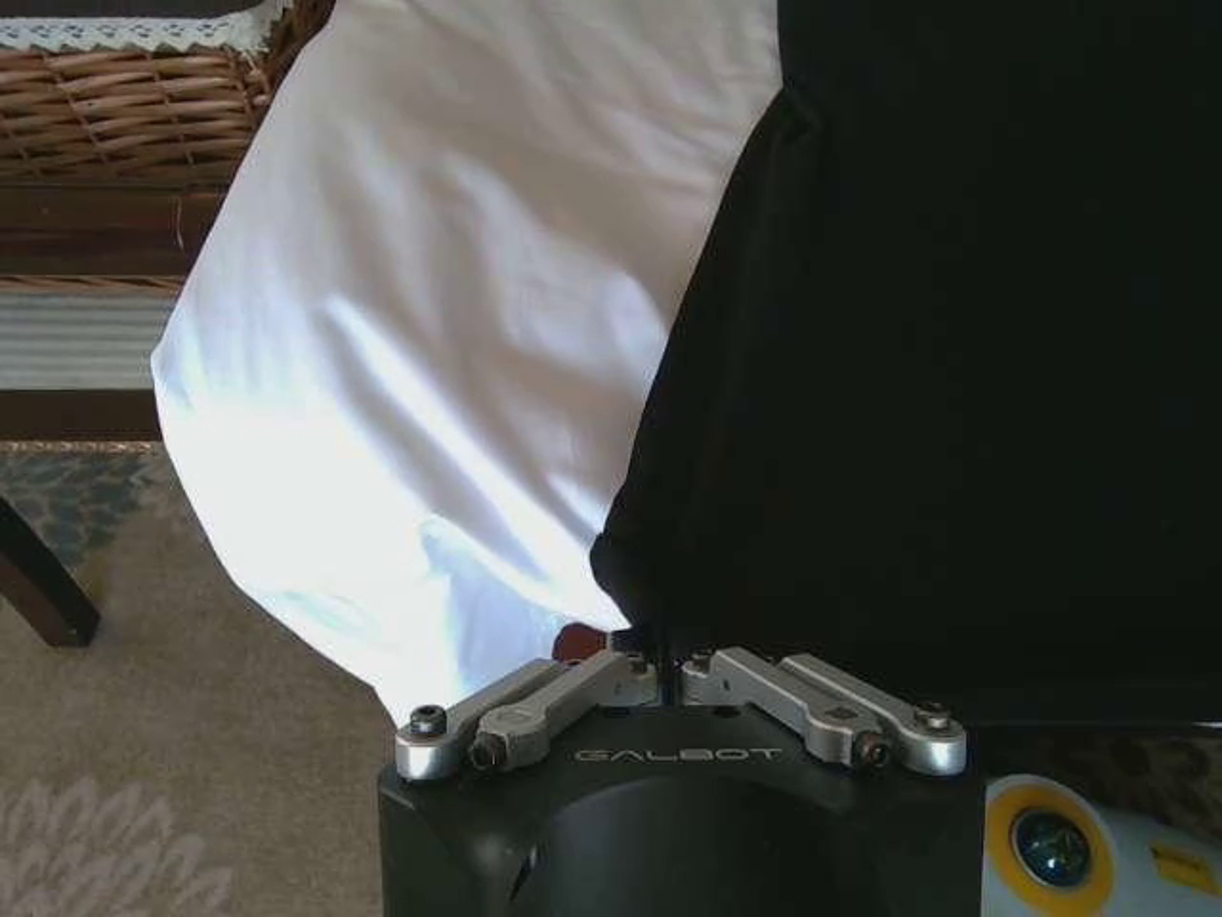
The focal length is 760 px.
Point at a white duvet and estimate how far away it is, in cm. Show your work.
Pixel: (440, 325)
Edge pixels: (204, 252), (650, 380)
Apparent span = √((650 − 204)² + (380 − 252)²) = 464 px
Real span ≈ 17.5 cm
Distance from the camera = focal length × real span ÷ apparent span = 760 × 17.5 ÷ 464 = 28.7 cm
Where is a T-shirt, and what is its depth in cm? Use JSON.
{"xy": [955, 344], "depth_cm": 29.5}
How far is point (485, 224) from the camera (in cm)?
28.8
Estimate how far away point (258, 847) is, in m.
0.725
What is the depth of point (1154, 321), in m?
0.297
